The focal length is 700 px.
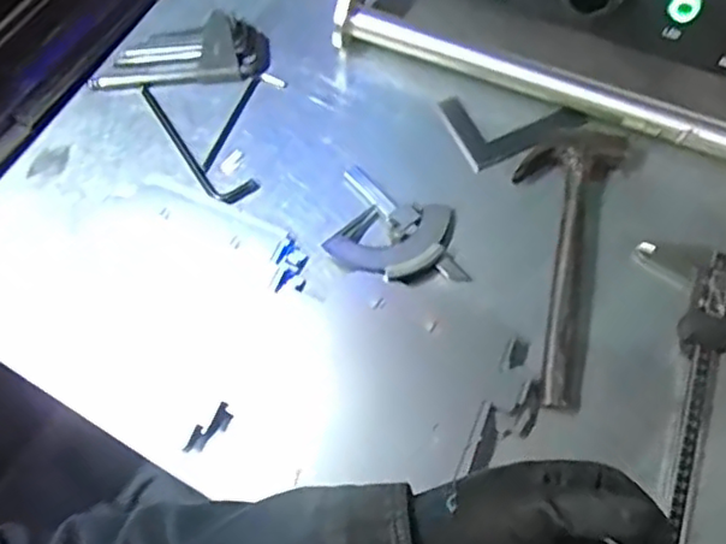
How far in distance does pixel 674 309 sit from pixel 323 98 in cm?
38.7

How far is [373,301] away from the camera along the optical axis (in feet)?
1.956

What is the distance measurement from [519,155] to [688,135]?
0.149 meters

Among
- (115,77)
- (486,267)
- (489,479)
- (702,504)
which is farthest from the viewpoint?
(115,77)

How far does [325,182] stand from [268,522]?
0.346m

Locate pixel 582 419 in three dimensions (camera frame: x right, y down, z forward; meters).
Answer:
(0.182, 0.122, 0.583)

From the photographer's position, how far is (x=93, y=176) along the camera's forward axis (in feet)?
2.231

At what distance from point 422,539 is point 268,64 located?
49.7 cm

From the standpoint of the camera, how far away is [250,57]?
2.311 feet

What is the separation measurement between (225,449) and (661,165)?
1.558 feet

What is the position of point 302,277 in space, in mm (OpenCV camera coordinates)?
(-54, 5, 625)

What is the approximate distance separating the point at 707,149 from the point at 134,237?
0.531 m

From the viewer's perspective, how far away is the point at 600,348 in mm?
601

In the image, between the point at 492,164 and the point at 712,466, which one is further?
the point at 492,164

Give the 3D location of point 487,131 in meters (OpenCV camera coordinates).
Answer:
(0.121, -0.136, 0.682)

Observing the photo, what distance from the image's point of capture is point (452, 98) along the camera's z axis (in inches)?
27.37

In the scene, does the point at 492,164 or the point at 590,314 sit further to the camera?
the point at 492,164

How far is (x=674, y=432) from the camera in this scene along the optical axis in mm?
575

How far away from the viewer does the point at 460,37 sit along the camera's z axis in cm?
71.6

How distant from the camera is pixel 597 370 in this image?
597 mm

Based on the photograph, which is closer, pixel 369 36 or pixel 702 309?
pixel 702 309

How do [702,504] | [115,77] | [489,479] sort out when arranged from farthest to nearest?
[115,77], [702,504], [489,479]

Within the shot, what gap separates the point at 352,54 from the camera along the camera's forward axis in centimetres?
72.0
